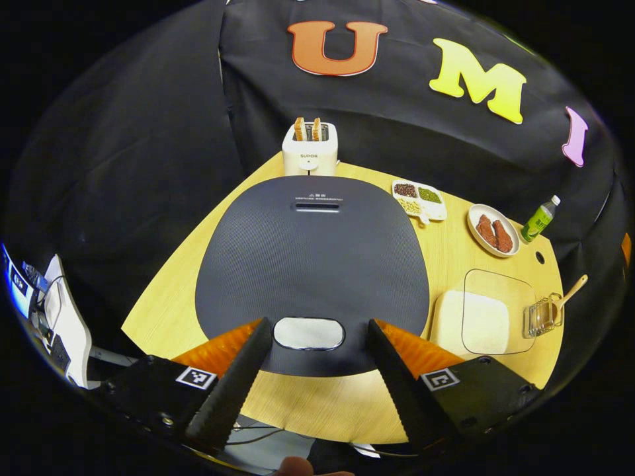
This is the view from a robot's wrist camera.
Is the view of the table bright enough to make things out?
Yes, the table is brightly lit and easy to see, though the corners of the picture are black.
Looking at this photo, what's the depth of the spot at (308, 227)? Give it in m. Digits only.
0.194
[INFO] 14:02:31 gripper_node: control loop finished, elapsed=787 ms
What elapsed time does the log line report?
787 ms
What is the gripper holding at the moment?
Nothing that can be seen
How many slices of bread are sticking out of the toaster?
Two slices of bread are sticking out of the toaster.
For this photo, is the white toaster at (309, 149) or the spot at (335, 261) closer to the camera?
spot at (335, 261)
